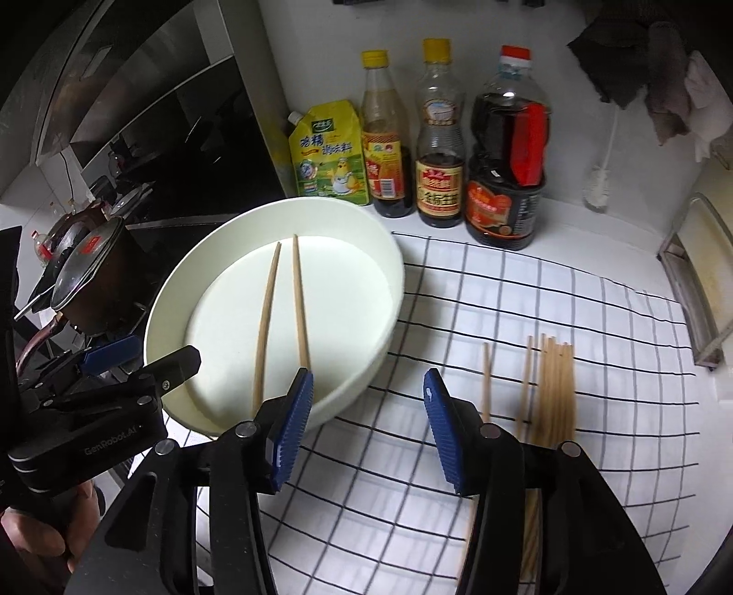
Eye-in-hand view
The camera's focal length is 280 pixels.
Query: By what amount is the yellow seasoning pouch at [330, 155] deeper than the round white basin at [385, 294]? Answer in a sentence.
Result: The depth gap between the round white basin at [385, 294] and the farther yellow seasoning pouch at [330, 155] is 9.9 centimetres.
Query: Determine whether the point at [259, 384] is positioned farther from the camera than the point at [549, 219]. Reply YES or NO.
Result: NO
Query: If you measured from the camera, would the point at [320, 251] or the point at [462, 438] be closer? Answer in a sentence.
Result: Of the point at [320, 251] and the point at [462, 438], nearest the camera position is the point at [462, 438].
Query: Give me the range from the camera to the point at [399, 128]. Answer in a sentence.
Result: The distance between the camera and the point at [399, 128] comes out to 29.1 centimetres.
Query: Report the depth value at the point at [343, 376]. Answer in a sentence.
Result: The point at [343, 376] appears at a camera distance of 24.7 centimetres.
